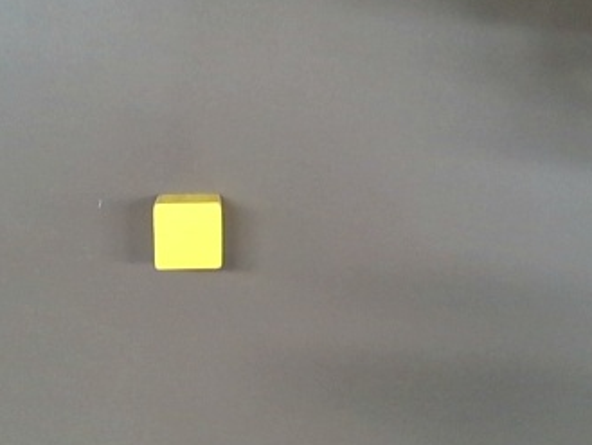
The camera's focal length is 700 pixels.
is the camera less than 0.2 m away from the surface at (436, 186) no
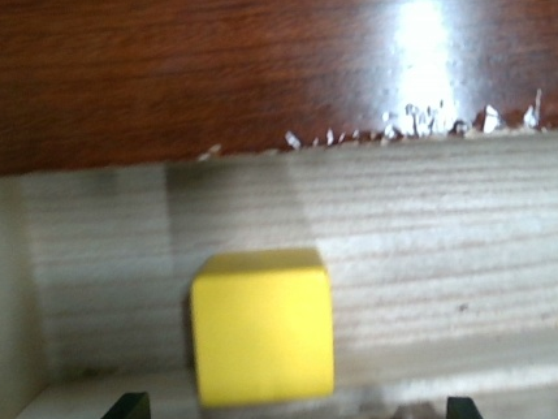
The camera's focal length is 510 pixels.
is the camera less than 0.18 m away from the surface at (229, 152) yes
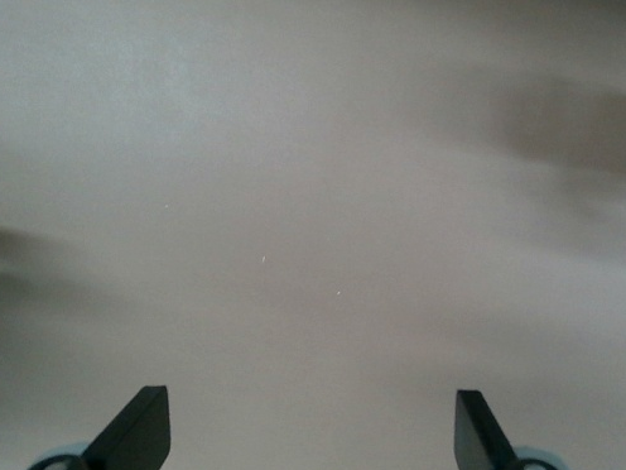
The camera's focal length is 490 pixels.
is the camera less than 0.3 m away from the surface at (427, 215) no
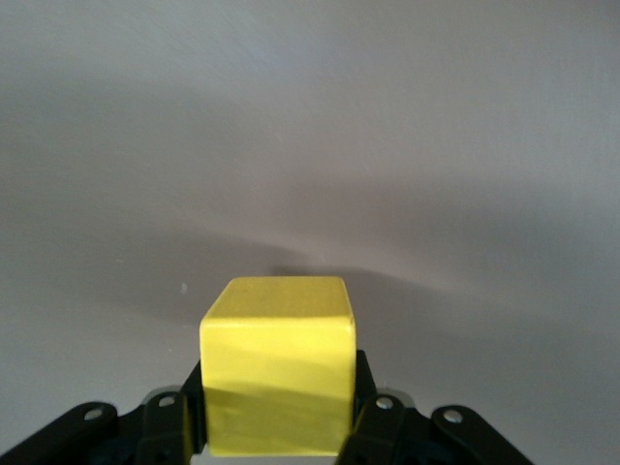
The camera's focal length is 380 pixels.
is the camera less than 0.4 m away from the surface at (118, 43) yes
